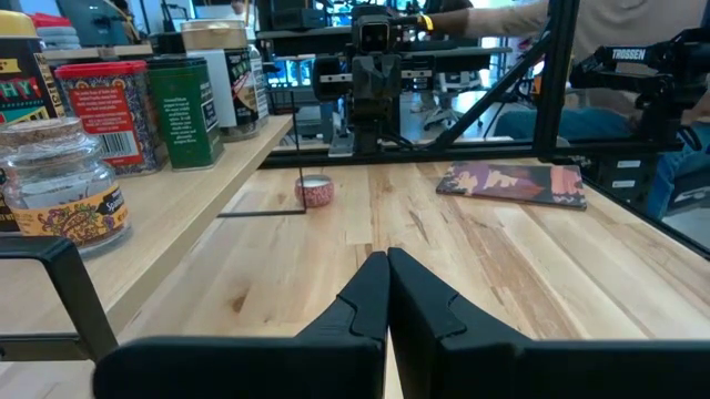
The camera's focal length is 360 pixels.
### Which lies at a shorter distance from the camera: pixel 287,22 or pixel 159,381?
pixel 159,381

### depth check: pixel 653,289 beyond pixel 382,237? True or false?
False.

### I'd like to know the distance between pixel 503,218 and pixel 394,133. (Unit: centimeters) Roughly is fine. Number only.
37

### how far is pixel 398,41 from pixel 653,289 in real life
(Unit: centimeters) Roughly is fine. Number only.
47

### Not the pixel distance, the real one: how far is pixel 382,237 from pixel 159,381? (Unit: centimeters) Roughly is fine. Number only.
44

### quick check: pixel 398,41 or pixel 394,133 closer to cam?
pixel 398,41

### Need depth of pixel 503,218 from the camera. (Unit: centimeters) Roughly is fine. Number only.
50

